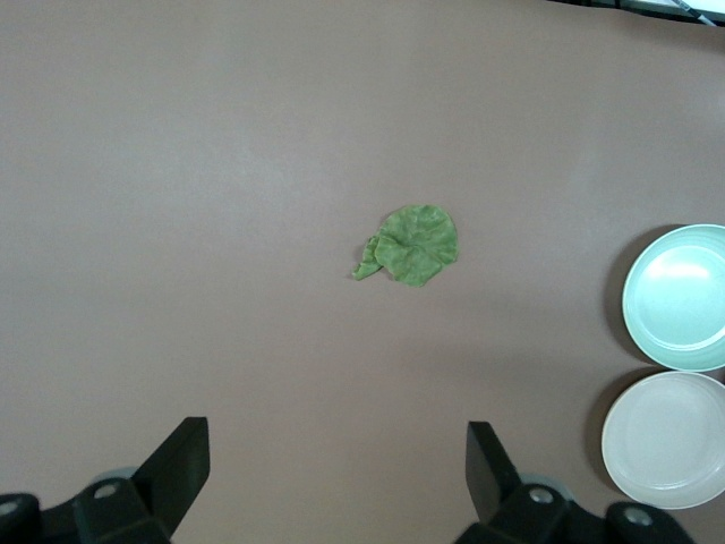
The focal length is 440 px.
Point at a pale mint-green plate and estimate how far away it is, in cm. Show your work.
Pixel: (673, 297)
Opposite edges: (674, 230), (674, 368)
Apparent size = 368 - 230 = 138 px
Actual size ≈ 18.8 cm
Distance = focal length * actual size / apparent size = 440 * 18.8 / 138 = 59.9 cm
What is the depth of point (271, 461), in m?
0.64
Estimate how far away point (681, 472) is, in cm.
61.3
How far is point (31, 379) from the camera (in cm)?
64.2
